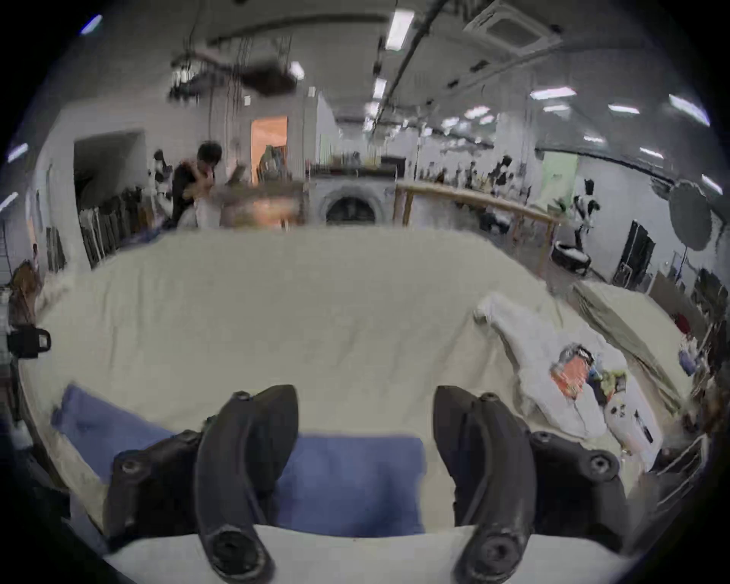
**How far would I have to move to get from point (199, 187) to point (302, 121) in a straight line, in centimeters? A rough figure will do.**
Around 513 cm.

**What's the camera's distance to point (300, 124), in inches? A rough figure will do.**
Roughly 183 in.

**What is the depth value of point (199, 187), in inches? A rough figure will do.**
Roughly 50 in.

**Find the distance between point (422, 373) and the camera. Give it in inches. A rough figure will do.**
Roughly 12 in from the viewpoint.

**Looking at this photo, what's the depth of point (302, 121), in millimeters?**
4593 mm from the camera.

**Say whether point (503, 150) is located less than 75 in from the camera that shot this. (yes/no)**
No

